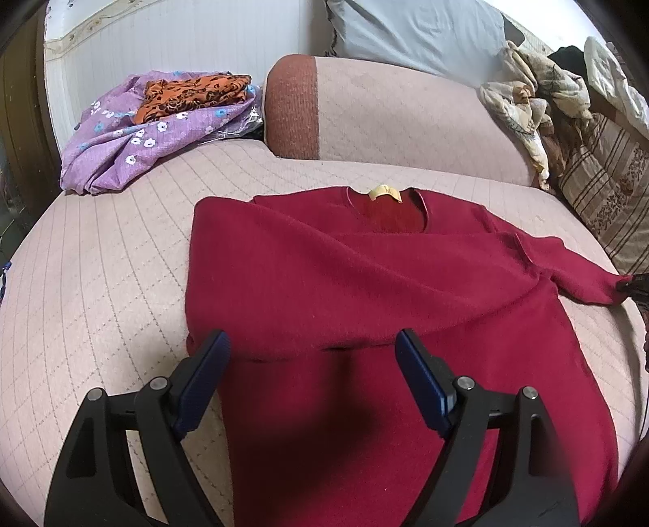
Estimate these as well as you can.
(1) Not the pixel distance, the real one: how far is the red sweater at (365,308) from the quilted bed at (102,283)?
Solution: approx. 24.8 centimetres
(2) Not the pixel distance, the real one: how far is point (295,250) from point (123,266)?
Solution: approx. 18.6 centimetres
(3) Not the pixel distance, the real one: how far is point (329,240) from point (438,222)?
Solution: approx. 16.6 centimetres
